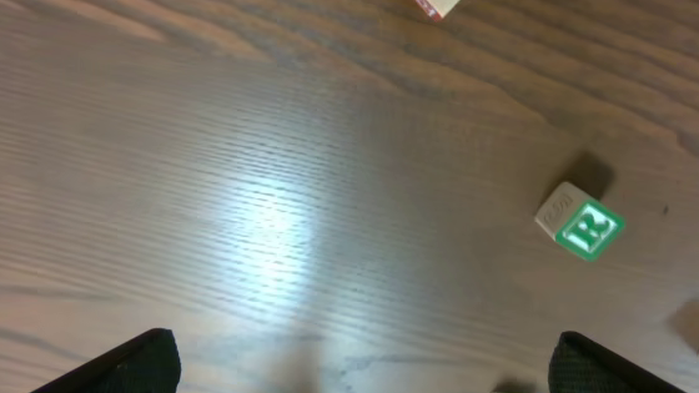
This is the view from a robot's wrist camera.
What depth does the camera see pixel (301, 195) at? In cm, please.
I'd say 25.7 centimetres.
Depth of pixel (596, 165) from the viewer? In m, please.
Roughly 0.241 metres from the viewpoint.
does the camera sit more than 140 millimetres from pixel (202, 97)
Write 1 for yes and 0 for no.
1
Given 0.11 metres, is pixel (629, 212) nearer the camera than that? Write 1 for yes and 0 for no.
0
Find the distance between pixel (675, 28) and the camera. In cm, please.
Estimated at 21.3 centimetres.
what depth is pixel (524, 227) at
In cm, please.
Looks like 25.8 centimetres.
